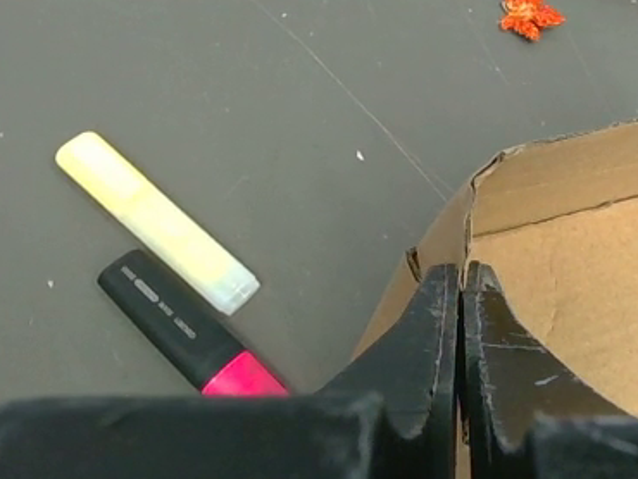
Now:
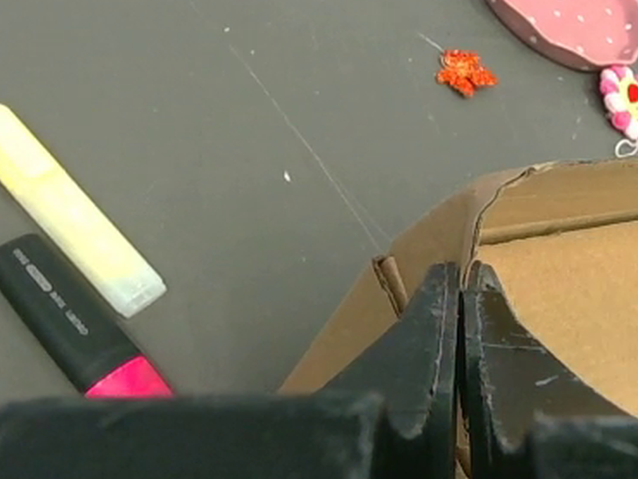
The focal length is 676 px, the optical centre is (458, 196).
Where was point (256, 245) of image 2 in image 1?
[338, 229]
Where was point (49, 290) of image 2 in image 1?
[156, 301]
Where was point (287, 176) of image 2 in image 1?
[359, 155]
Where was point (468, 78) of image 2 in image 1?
[532, 20]
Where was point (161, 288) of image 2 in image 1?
[254, 285]
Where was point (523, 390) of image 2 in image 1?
on the gripper
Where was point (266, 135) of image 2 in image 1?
[335, 117]
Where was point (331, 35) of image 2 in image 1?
[387, 0]
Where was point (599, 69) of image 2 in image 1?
out of view
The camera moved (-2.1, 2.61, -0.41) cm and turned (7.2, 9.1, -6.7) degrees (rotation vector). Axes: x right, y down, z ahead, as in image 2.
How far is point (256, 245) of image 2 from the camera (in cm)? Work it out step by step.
In image 1: (338, 229)
Lens distortion: small
Corrected for the turn = (338, 229) rotated by (-7.2, -9.1, 6.7) degrees = (212, 297)
Shift in y = 297 - 245 = 52 px
Pixels from centre = 297 - 196 = 101 px
Depth = (focal length × move down - pixels from centre × move ahead) / shift = (676 × 2.61 - 101 × (-0.41)) / 52 = (1764.36 - (-41.41)) / 52 = 1805.77 / 52 = 34.7 cm
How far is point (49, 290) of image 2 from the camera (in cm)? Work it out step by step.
In image 1: (156, 301)
Lens distortion: small
Corrected for the turn = (156, 301) rotated by (-7.2, -9.1, 6.7) degrees = (-11, 357)
Shift in y = 357 - 290 = 67 px
Pixels from centre = 357 - 196 = 161 px
Depth = (focal length × move down - pixels from centre × move ahead) / shift = (676 × 2.61 - 161 × (-0.41)) / 67 = (1764.36 - (-66.01)) / 67 = 1830.37 / 67 = 27.3 cm
